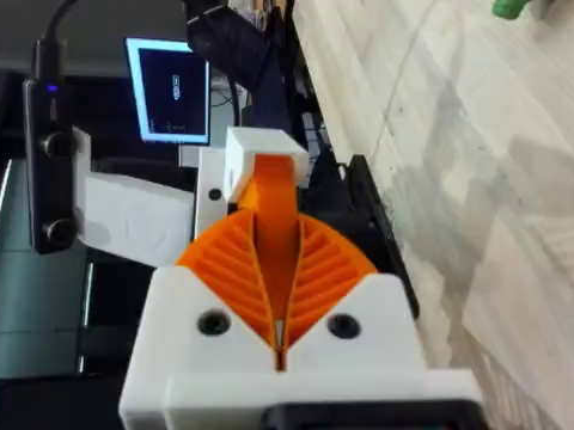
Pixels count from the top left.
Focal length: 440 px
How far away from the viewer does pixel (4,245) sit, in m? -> 3.676 meters
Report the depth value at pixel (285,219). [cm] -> 18.4 centimeters
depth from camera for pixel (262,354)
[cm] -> 12.5 centimeters
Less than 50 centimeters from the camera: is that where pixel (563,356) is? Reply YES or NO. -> YES
